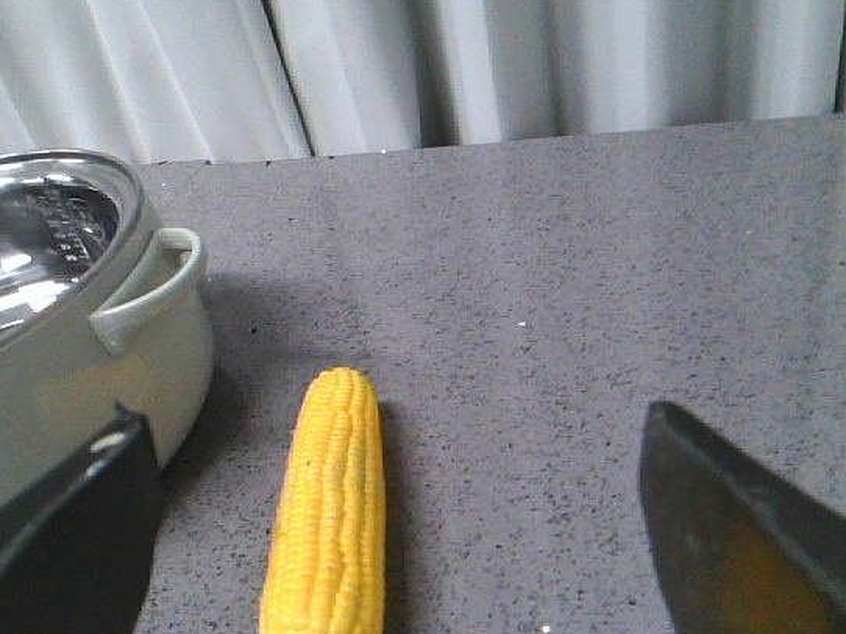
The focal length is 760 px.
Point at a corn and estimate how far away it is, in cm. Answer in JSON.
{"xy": [328, 511], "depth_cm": 32.1}
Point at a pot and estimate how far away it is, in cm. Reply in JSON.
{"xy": [13, 331], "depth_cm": 32.2}
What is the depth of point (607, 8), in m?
0.63
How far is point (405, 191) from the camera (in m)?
0.64
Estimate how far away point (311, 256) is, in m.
0.58
